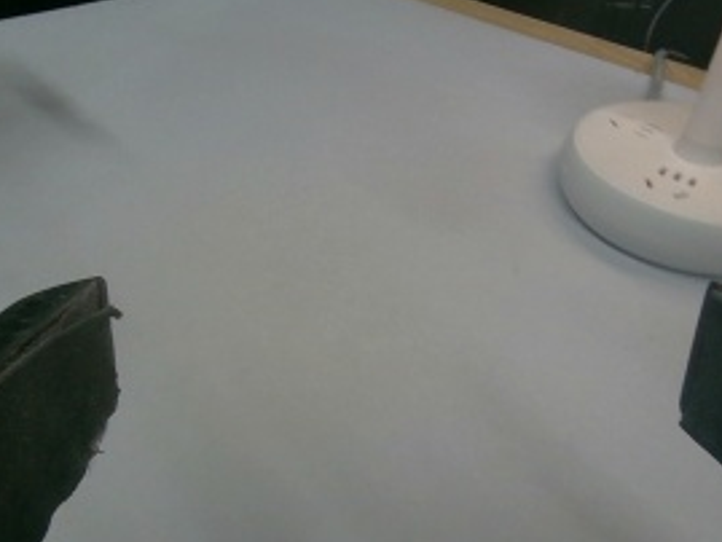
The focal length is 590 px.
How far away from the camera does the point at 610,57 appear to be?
19.51 inches

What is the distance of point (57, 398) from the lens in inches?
2.84

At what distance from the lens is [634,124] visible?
29.7 centimetres

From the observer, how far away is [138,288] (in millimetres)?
239

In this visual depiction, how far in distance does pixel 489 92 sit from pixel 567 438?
0.26 m

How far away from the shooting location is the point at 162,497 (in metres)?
0.17

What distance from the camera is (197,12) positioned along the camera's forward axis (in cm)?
50.0

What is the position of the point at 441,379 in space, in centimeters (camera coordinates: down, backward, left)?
(3.9, -20.9, -2.8)

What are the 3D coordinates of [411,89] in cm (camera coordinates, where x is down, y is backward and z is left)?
(-12.2, -39.3, -3.4)

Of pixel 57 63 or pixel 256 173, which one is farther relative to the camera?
pixel 57 63

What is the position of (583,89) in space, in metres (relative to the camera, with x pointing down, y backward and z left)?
(-0.123, -0.399, -0.150)

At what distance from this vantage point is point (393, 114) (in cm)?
36.5

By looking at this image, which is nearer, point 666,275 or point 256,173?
point 666,275

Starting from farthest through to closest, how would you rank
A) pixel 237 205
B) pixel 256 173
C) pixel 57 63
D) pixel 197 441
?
pixel 57 63
pixel 256 173
pixel 237 205
pixel 197 441

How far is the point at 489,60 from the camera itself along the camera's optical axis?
1.422ft

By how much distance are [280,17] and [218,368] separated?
1.247ft

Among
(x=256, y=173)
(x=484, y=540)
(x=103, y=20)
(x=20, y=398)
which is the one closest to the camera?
(x=20, y=398)

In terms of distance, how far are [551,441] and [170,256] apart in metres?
0.17

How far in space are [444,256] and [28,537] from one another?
0.21 metres

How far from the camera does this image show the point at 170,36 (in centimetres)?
45.5

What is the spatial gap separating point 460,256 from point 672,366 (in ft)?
0.30

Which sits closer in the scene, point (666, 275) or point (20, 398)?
point (20, 398)

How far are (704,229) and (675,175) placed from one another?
3.4cm
